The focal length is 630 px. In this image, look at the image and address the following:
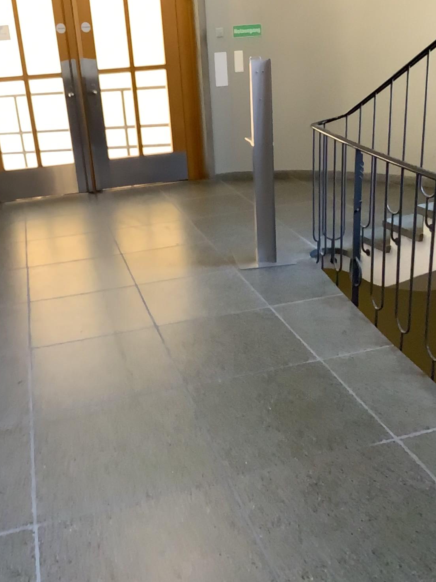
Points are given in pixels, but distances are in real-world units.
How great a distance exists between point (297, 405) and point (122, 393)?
80cm

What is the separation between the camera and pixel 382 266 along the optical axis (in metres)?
3.36

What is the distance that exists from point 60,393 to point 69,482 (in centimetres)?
65

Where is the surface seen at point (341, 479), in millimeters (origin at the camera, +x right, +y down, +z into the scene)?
(444, 674, 2315)

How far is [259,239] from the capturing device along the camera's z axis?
4.31 meters

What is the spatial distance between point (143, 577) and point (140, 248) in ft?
10.2

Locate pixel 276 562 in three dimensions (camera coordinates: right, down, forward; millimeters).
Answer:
(179, 828, 1983)

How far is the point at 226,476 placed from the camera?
2362 mm

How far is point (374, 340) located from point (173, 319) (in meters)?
1.12

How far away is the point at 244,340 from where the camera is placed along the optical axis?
3.36 m

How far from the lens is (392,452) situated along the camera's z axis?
7.99ft

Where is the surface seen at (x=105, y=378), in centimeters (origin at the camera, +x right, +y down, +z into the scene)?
(-54, 42, 306)

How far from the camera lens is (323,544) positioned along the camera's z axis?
2040 mm

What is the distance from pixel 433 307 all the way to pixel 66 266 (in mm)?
2675

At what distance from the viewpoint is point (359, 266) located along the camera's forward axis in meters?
3.58

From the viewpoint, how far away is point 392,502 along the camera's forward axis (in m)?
2.19

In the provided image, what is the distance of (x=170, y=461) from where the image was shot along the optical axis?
96.8 inches
